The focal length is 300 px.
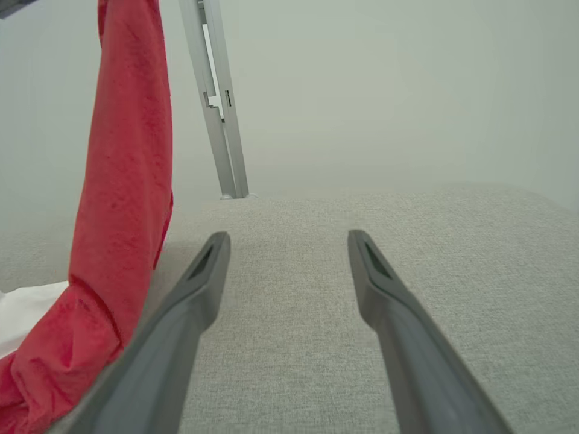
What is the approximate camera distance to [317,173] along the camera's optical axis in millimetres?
760

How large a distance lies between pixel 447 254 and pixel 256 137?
1.731 ft

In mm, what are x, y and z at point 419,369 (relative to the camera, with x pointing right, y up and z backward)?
(27, -31, -62)

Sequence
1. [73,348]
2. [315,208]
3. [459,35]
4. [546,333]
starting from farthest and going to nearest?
[459,35] > [315,208] > [546,333] > [73,348]

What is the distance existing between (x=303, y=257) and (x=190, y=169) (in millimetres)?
550

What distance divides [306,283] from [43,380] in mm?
206

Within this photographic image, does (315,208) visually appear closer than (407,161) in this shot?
Yes

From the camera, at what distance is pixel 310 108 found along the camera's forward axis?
0.685 meters

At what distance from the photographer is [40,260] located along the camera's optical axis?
35.1 cm

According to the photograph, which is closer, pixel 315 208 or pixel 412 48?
pixel 315 208

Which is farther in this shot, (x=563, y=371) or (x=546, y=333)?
(x=546, y=333)

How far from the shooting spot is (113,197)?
0.676 ft

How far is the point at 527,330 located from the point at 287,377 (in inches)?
7.11

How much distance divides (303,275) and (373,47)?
0.557 metres

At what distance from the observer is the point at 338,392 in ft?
0.638

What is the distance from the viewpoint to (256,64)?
640mm

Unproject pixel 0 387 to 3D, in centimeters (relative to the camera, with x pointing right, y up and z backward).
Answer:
(-19.0, -11.3, -18.0)

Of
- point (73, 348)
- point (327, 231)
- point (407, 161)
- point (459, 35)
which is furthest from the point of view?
point (407, 161)

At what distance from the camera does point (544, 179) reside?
767 mm

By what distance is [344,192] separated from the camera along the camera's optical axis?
18.03 inches

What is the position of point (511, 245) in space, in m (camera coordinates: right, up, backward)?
(0.231, -0.029, -0.314)

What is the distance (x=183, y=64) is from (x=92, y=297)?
599mm

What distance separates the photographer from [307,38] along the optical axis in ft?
2.023
